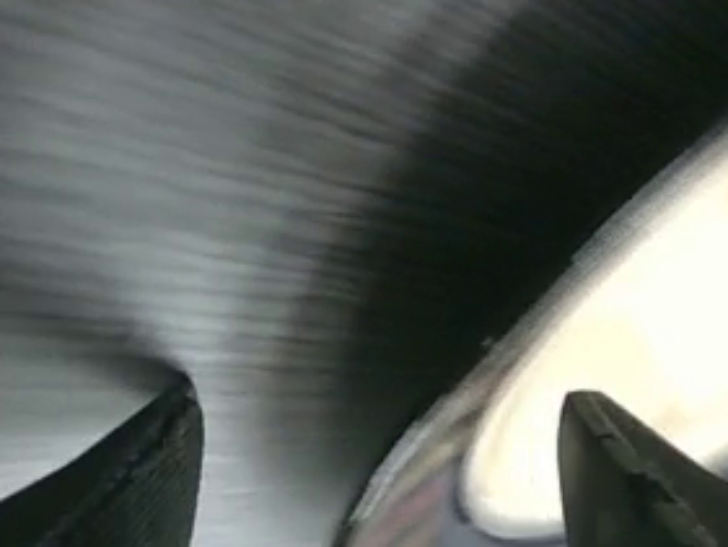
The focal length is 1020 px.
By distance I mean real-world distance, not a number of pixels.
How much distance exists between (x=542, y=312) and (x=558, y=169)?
0.103 ft

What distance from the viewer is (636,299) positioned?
183 millimetres

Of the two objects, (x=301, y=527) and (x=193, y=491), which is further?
(x=301, y=527)

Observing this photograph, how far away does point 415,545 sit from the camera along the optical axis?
17.3 centimetres

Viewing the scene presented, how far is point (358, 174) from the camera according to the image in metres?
0.13

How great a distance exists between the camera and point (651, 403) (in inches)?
8.90

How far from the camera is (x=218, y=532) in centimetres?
19.2

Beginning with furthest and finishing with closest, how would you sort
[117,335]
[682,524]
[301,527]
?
[301,527], [117,335], [682,524]

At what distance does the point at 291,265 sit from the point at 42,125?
1.77 inches

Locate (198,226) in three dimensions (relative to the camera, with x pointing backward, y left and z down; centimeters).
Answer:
(-12.3, 2.0, -0.6)

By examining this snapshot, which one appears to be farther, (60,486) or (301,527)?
(301,527)

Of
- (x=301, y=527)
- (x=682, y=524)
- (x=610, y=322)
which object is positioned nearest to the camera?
(x=682, y=524)

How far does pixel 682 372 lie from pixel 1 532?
0.17m

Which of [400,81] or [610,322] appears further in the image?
[610,322]

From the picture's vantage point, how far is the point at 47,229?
11.2 centimetres

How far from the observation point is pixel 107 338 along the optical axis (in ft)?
0.43

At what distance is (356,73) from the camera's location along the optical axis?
0.379ft

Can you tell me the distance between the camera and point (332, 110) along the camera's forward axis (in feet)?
0.39

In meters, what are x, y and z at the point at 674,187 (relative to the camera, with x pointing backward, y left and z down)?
(-0.121, -0.037, -0.010)

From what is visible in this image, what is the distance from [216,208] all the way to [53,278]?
20mm

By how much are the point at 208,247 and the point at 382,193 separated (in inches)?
0.95

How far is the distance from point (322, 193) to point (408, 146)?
1.2cm

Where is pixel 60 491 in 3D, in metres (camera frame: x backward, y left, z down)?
(-0.099, 0.029, 0.021)
